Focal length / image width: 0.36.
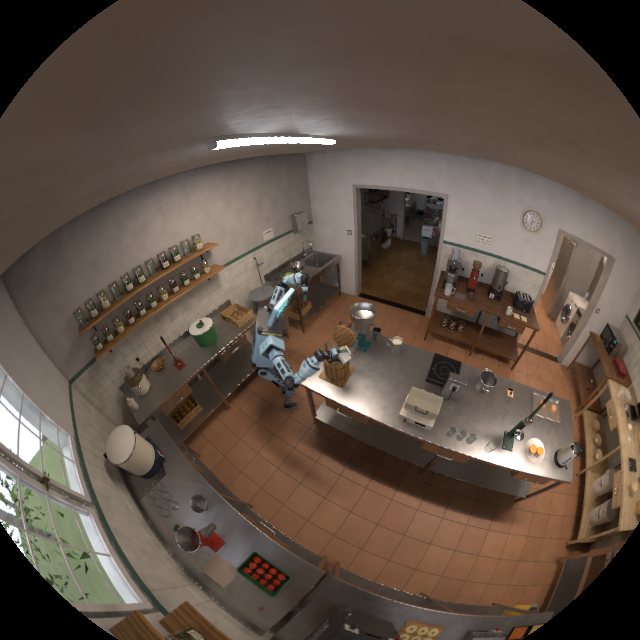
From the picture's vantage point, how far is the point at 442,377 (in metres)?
1.722

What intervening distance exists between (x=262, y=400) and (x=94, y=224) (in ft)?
9.225

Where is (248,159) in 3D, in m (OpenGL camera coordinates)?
(-0.950, 2.133, -2.405)

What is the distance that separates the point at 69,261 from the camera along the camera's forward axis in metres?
1.099

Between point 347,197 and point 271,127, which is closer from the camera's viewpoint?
point 271,127

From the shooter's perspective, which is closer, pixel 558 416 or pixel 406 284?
pixel 558 416

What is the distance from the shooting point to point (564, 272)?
2699mm

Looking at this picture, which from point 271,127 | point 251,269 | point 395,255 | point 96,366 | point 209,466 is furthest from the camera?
point 395,255

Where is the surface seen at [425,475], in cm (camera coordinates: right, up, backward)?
(110.5, -162.8, -182.0)

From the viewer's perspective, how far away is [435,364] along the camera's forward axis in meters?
1.841

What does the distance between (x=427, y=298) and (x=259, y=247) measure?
10.809 ft

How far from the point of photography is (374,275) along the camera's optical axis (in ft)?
16.673

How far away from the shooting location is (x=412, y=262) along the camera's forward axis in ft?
18.121

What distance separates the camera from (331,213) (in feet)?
12.100

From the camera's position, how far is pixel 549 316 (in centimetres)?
334.5

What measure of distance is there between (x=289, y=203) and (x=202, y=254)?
67.44 inches

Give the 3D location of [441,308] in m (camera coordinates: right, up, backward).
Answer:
(2.081, 0.197, -3.524)

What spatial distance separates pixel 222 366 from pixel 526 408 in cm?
365.0

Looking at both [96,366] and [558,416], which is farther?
[96,366]

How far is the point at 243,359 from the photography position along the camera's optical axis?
3.085 metres

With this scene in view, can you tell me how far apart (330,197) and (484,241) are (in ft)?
8.394

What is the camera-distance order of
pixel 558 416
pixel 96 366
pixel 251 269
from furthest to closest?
pixel 251 269, pixel 96 366, pixel 558 416

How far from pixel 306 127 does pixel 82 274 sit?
7.397 feet
